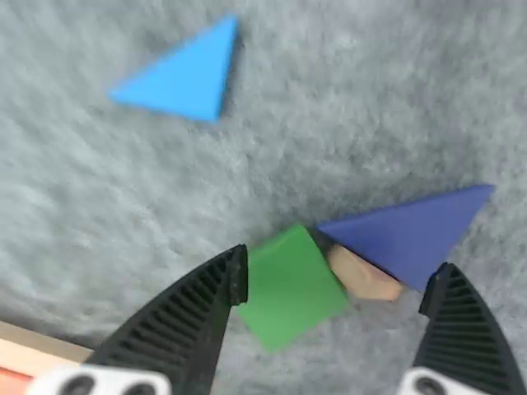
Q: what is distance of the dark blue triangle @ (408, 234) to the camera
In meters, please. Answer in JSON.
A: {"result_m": 0.137}
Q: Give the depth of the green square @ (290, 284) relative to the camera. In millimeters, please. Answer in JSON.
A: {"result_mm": 133}
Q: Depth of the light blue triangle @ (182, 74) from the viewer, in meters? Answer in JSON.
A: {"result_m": 0.118}
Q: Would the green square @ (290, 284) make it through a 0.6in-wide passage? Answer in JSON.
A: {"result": false}
